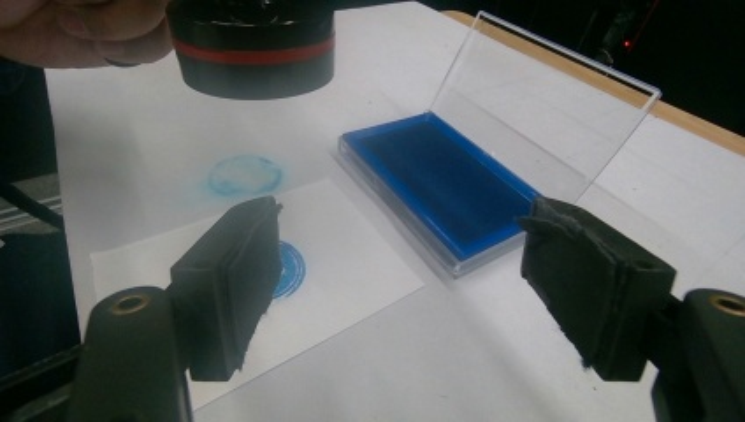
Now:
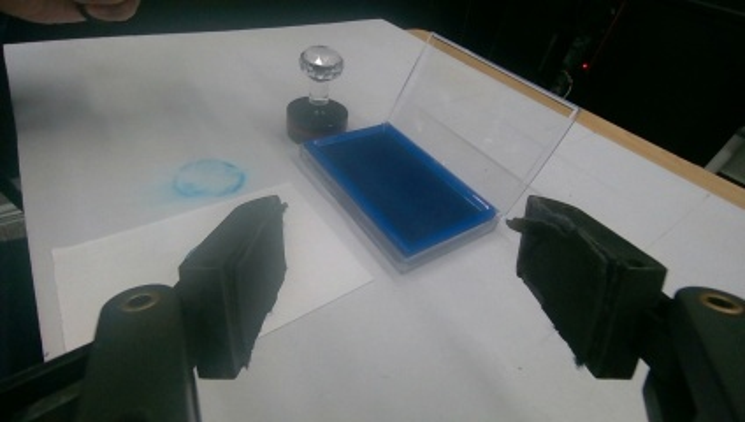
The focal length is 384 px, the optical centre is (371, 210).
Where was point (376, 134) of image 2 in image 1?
[418, 124]
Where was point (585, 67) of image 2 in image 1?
[627, 45]
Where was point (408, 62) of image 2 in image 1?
[445, 46]
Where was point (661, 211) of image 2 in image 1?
[743, 204]
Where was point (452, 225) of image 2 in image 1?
[508, 224]
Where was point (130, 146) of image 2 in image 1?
[166, 144]
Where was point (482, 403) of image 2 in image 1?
out of view
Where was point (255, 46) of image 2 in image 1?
hidden
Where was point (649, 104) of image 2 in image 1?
[701, 82]
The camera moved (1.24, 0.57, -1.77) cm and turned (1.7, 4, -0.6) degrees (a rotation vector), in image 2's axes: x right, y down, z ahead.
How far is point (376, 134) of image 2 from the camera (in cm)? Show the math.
In image 1: (418, 124)
Lens distortion: small
With the camera's turn undone = (418, 124) rotated by (-1.7, -4, 0.6) degrees = (392, 137)
Shift in x = 392 − 376 = 16 px
Pixels from centre = 392 − 371 = 21 px
Depth = (focal length × move right − pixels from centre × move ahead) ÷ shift = (384 × 1.24 − 21 × (-1.77)) ÷ 16 = (476.16 − (-37.17)) ÷ 16 = 513.33 ÷ 16 = 32.1 cm
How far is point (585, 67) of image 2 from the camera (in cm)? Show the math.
In image 1: (627, 45)
Lens distortion: small
With the camera's turn undone = (627, 45) rotated by (-1.7, -4, 0.6) degrees = (589, 67)
Shift in x = 589 − 585 = 4 px, too small to triangulate
Estimated depth ≈ 177.8 cm
